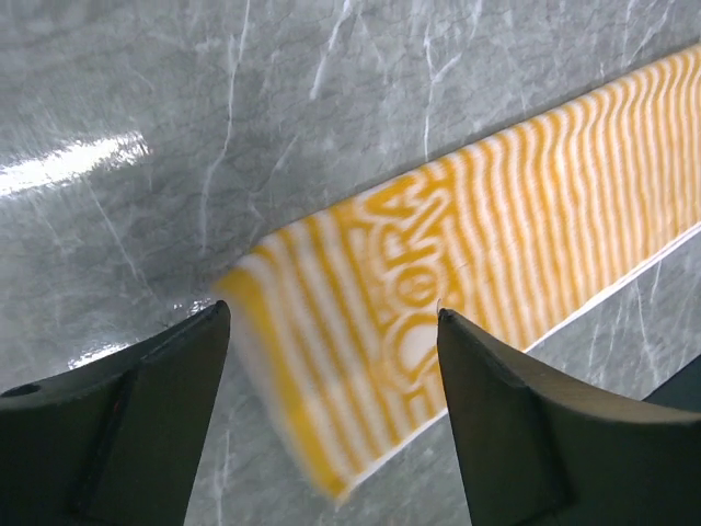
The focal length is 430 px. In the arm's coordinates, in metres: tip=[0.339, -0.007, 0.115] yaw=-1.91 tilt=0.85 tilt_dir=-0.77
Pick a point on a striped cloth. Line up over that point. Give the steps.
Striped cloth: at (512, 229)
Spot straight below the gripper: (263, 276)
Offset right in the image ~ 0.181 m
Offset up in the image ~ 0.025 m
Image right, in the arm's axes = (cos(yaw), sin(yaw)) = (cos(-1.91), sin(-1.91)) = (-0.333, -0.943)
Image up, in the arm's axes = (-sin(yaw), cos(yaw)) = (0.943, -0.333)
Move = offset right * image right + offset up * image up = 0.181 * (-0.333, -0.943) + 0.025 * (0.943, -0.333) = (-0.037, -0.179) m
Goal = tip + move = (0.339, -0.007) + (-0.037, -0.179) = (0.302, -0.186) m
Distance to move = sqrt((-0.037)**2 + (-0.179)**2) = 0.183 m
Lined up already (within 0.02 m)? 0.183 >= 0.02, so no
